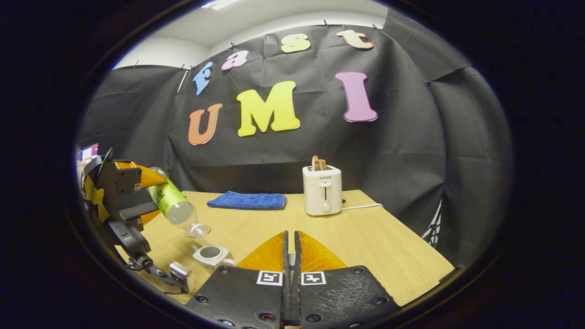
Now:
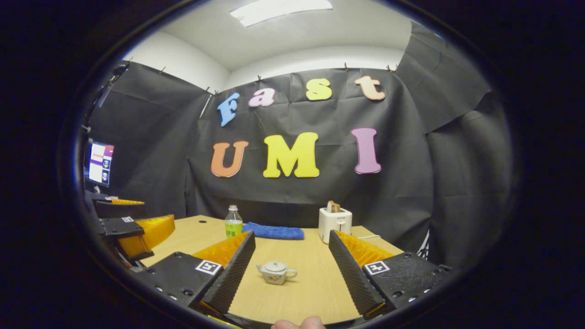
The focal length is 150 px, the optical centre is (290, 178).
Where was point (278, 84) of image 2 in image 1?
[252, 45]
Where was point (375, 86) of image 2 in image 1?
[361, 37]
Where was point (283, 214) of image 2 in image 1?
[263, 177]
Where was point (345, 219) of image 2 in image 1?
[331, 179]
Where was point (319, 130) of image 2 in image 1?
[297, 78]
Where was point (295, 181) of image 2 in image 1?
[273, 136]
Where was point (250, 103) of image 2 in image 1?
[223, 67]
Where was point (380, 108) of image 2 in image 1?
[369, 56]
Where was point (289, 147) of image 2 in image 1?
[264, 99]
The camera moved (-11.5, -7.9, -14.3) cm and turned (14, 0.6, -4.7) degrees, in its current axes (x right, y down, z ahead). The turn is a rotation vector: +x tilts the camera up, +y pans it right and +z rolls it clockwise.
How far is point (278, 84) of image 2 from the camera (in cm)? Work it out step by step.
Same point in image 1: (252, 45)
Lens distortion: too large to triangulate
Depth by eye ~ 111.6 cm
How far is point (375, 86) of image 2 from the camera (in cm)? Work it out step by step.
Same point in image 1: (361, 37)
Lens distortion: too large to triangulate
Depth by eye ~ 82.1 cm
